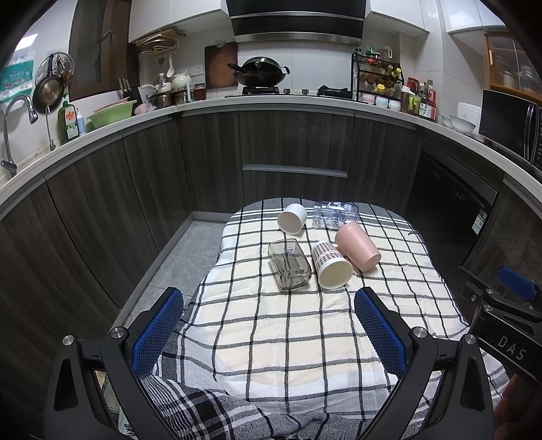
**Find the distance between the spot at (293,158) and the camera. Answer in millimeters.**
1072

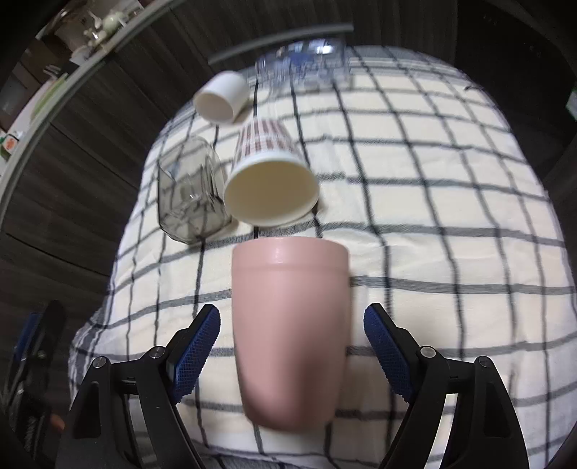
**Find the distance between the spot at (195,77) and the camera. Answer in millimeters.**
701

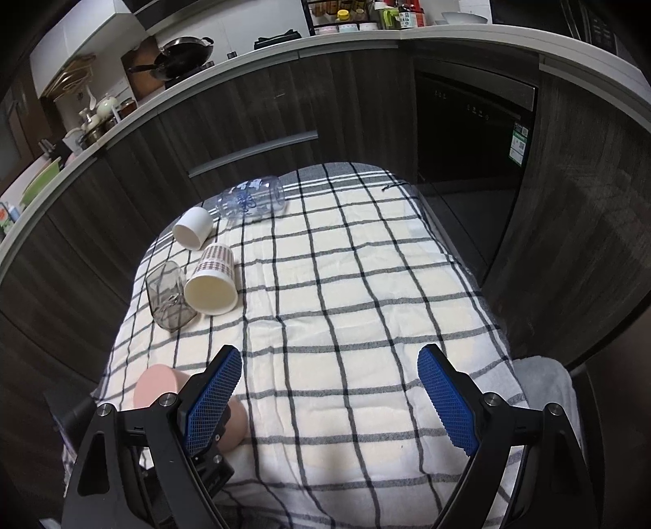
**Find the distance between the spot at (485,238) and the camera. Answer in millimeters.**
601

